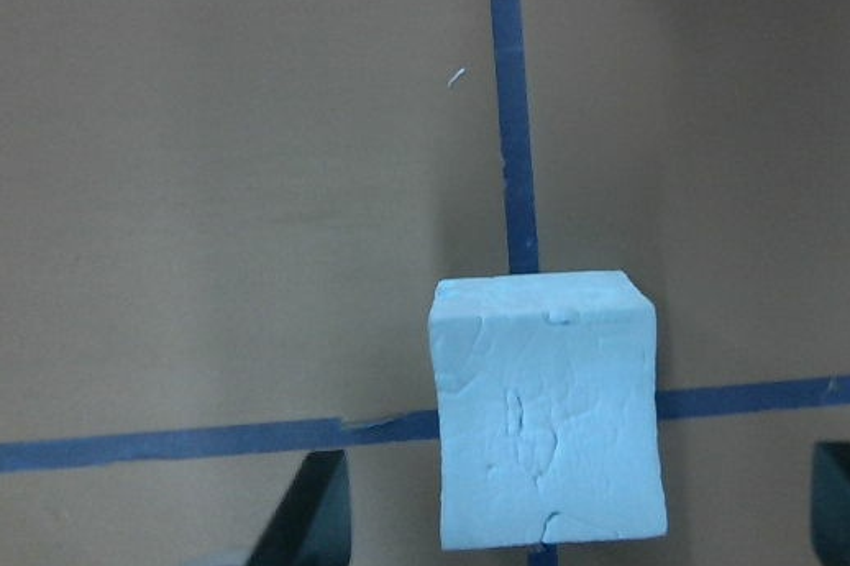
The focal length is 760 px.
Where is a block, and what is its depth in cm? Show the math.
Location: (542, 358)
Endpoints: (441, 415), (653, 402)
Size in pixels = √((653 − 441)² + (415 − 402)²) = 212 px
Real size ≈ 5.4 cm
Distance from the camera = focal length × real size ÷ size in pixels = 760 × 5.4 ÷ 212 = 19.4 cm
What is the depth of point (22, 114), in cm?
24.4
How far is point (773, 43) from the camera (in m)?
0.250
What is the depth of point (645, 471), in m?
0.194
